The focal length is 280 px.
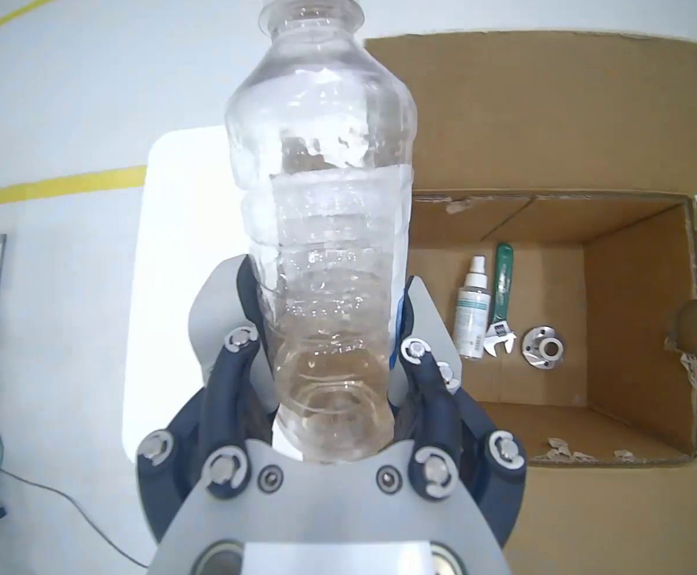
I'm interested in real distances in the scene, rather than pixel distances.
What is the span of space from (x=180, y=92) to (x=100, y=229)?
736 millimetres

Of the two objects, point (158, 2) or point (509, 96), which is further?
point (158, 2)

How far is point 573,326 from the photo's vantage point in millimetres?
377

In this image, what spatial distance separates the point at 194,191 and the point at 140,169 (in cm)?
105.2

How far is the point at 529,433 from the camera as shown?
0.290 meters

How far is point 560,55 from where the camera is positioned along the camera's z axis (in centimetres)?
16.7

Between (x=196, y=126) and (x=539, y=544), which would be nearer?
(x=539, y=544)

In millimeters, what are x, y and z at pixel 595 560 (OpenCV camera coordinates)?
(189, 207, 191)

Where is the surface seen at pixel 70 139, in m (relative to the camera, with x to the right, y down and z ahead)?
(-1.416, -0.754, 1.238)

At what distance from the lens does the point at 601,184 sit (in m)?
0.234

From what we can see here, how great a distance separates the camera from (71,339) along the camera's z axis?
112.0 cm

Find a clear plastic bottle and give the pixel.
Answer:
[325,205]

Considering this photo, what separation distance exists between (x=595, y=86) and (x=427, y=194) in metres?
0.133

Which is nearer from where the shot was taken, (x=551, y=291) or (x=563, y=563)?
(x=563, y=563)

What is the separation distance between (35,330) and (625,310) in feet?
6.465

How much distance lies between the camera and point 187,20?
1.242m

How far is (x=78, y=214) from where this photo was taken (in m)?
1.185

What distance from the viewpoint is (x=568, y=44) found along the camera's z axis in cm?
16.3
